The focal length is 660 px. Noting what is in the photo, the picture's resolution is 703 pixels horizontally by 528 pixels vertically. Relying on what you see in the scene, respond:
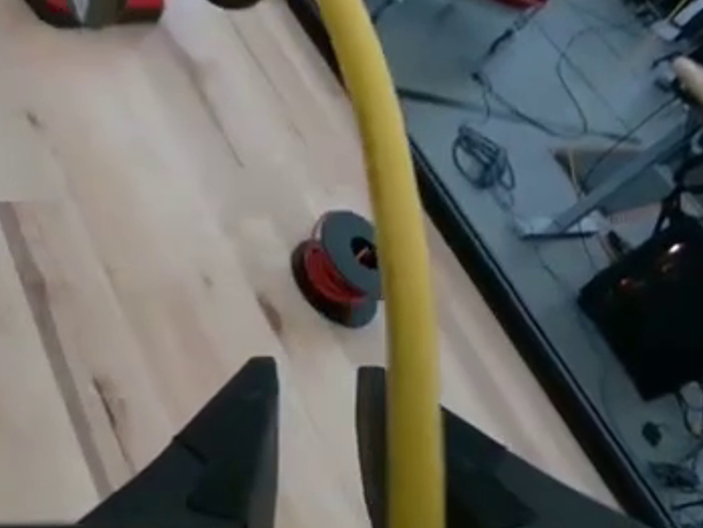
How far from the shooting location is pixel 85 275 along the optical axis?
30.7 cm

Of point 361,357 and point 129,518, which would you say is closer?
point 129,518

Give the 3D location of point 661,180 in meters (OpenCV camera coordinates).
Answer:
(1.174, -0.319, 2.702)

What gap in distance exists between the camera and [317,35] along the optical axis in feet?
2.080

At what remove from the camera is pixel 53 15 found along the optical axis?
1.312 feet

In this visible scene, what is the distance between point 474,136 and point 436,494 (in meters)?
2.942

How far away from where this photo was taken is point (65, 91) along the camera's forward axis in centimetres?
37.4

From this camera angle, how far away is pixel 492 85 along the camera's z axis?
349.1cm

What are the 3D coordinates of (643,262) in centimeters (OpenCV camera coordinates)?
(101.5, -0.2, 246.8)

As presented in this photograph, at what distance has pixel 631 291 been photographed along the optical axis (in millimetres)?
2483

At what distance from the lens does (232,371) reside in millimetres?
331

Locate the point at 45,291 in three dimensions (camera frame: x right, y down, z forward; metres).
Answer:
(-0.142, 0.013, 0.287)

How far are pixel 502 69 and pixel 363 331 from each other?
3.601m

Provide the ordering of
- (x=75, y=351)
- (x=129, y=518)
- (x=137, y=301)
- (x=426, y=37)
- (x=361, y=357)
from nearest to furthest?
(x=129, y=518) → (x=75, y=351) → (x=137, y=301) → (x=361, y=357) → (x=426, y=37)

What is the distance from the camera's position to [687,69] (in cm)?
218.9

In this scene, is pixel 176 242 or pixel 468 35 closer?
pixel 176 242

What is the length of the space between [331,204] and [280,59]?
16.9 cm

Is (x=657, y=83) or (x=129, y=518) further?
(x=657, y=83)

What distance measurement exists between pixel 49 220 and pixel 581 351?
2.225 meters

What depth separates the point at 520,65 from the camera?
401.3 centimetres

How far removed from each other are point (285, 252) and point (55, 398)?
187mm

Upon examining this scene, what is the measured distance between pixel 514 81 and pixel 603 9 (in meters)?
2.025

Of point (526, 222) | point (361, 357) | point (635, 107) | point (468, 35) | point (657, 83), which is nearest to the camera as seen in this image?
point (361, 357)
